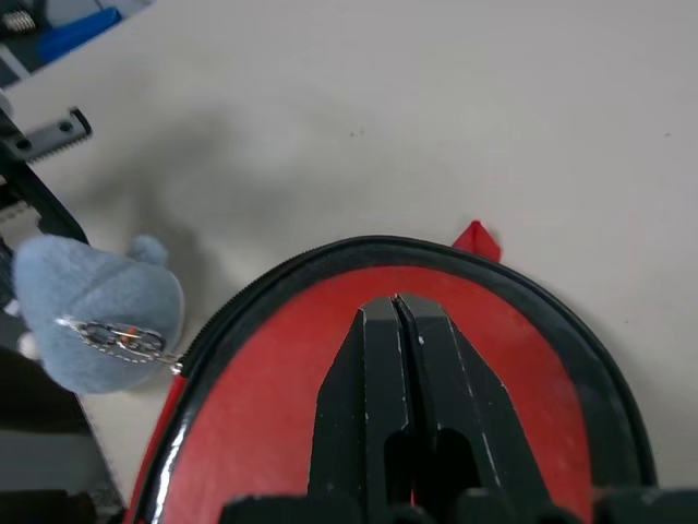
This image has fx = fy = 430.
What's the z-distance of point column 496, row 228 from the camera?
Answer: Around 21.0 cm
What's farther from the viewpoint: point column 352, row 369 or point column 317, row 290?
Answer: Point column 317, row 290
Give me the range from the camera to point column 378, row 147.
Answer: Around 26.4 cm
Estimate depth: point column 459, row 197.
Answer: Around 22.7 cm
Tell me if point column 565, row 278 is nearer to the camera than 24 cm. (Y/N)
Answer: Y
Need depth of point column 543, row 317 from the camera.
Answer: Around 17.2 cm
